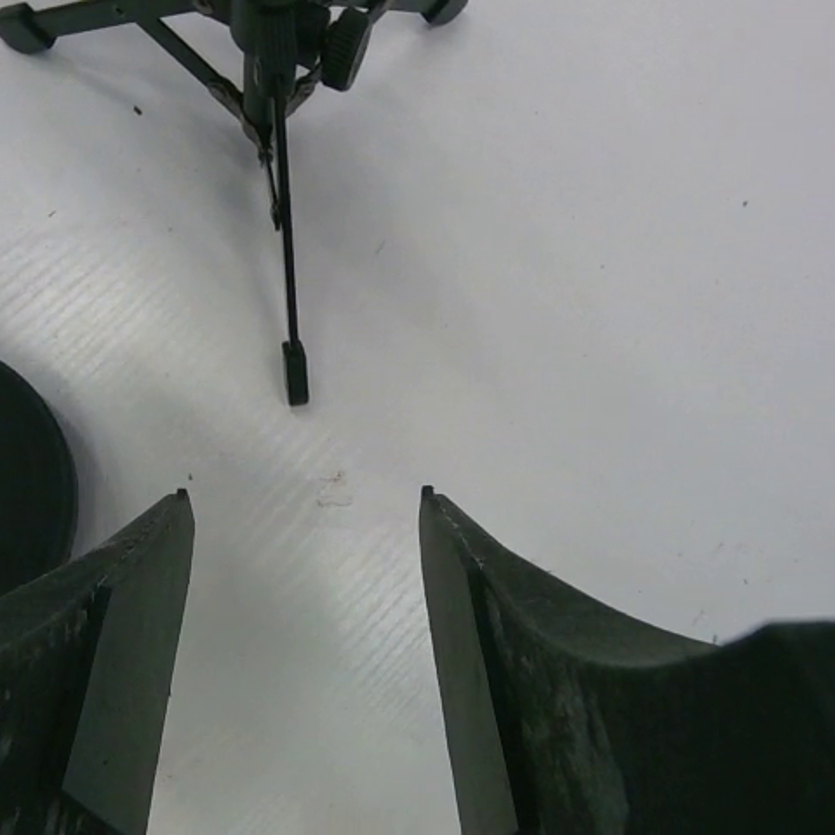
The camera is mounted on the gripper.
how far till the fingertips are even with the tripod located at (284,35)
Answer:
0.118 m
